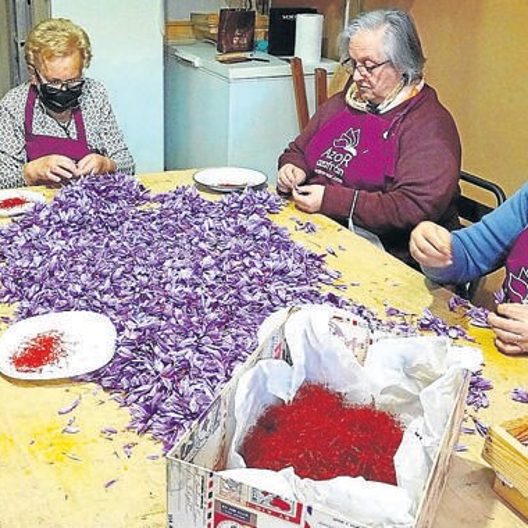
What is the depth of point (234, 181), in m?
2.635
